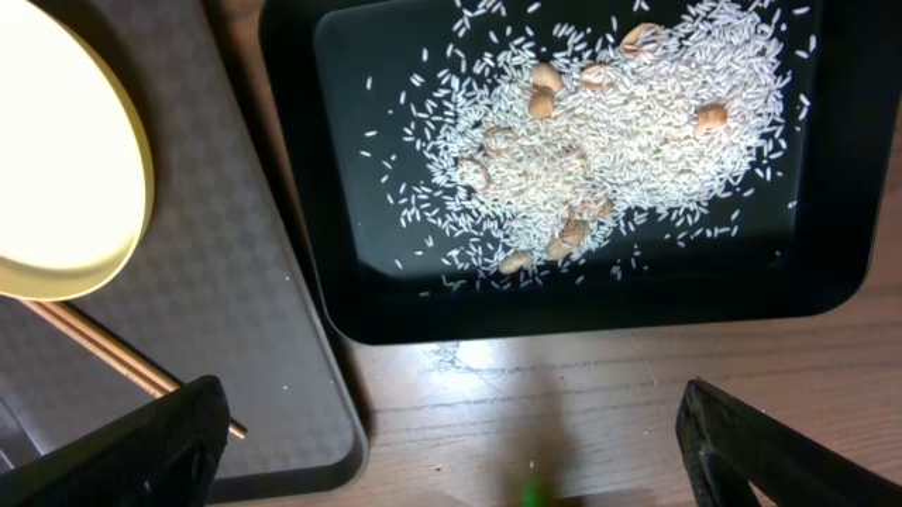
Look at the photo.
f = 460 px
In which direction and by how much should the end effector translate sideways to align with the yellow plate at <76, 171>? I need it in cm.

23.1 cm left, more or less.

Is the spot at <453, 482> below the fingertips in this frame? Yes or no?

Yes.

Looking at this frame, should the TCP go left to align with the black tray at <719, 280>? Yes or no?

No.

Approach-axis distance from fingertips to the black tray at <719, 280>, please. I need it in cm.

16.0 cm from the fingertips.

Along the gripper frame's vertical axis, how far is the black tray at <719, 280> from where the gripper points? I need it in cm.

It's 5.2 cm down.

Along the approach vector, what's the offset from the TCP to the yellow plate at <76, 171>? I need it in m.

That'd be 0.203 m.

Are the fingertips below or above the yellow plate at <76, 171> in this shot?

In the shot, the fingertips are below the yellow plate at <76, 171>.

